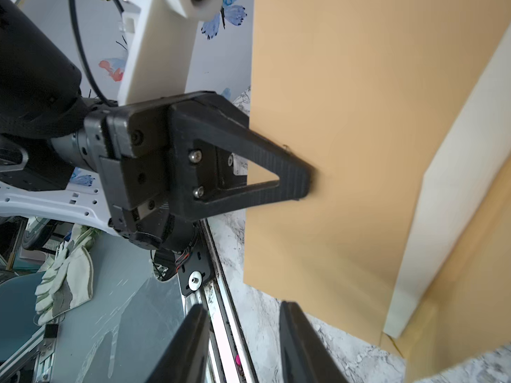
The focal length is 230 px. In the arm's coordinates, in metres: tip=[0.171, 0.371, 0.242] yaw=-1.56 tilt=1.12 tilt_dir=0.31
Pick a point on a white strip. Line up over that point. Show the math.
White strip: at (488, 101)
Going straight down, the gripper lands at: (349, 337)
Gap right in the image ≈ 0.096 m
Gap up in the image ≈ 0.049 m
Image right, in the arm's axes = (cos(yaw), sin(yaw)) = (cos(-1.56), sin(-1.56)) = (0.011, -1.000)
Image up, in the arm's axes = (-sin(yaw), cos(yaw)) = (1.000, 0.011)
Move = gap right × image right + gap up × image up = 0.096 × (0.011, -1.000) + 0.049 × (1.000, 0.011) = (0.050, -0.095) m
New position = tip + move = (0.171, 0.371) + (0.050, -0.095) = (0.221, 0.276) m
Length of the move = √(0.050² + (-0.095)²) = 0.107 m
Lined up before moving (within 0.02 m)? 0.107 ≥ 0.02, so no
